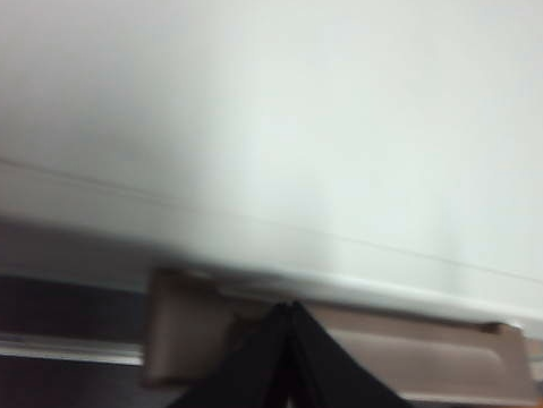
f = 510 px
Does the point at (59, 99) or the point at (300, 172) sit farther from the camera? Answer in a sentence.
My answer is the point at (300, 172).
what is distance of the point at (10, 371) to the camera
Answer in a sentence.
The camera is 26.0 cm from the point at (10, 371).
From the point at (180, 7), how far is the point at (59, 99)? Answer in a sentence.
My estimate is 4.9 cm.
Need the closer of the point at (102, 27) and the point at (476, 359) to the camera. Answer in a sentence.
I'd say the point at (102, 27).
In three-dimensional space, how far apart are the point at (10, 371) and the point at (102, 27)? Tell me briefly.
Roughly 19.8 cm in a straight line.
